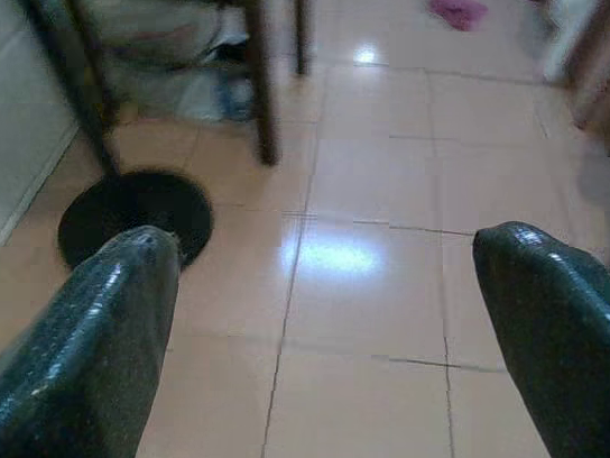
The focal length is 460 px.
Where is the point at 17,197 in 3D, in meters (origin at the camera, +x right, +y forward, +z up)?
(-0.559, 0.906, 0.062)

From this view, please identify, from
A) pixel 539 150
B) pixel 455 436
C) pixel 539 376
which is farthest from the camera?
pixel 539 150

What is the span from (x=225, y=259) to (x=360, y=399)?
354 millimetres

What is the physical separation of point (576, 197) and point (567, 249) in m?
1.043

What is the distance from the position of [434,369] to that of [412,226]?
0.291 metres

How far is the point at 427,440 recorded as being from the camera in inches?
27.52

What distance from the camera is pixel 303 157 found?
1.035 m

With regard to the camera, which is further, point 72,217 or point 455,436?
point 72,217

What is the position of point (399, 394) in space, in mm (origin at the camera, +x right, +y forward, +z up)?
(155, 741, -269)

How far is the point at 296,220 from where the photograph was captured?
93.5cm

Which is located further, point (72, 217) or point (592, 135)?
point (592, 135)

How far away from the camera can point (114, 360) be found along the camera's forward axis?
0.070 m

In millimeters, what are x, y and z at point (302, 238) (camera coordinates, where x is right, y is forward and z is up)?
(-4, 912, -19)

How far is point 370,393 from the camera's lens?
74.3 centimetres

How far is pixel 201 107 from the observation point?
106.2cm

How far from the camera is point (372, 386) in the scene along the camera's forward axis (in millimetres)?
749

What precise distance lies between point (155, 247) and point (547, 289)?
0.070m

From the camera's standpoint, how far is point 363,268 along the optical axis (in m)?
0.875

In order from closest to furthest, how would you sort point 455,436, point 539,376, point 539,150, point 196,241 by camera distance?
point 539,376
point 455,436
point 196,241
point 539,150

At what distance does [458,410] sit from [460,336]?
0.128m

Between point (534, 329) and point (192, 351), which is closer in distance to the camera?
point (534, 329)

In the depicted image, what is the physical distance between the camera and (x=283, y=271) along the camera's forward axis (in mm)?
873
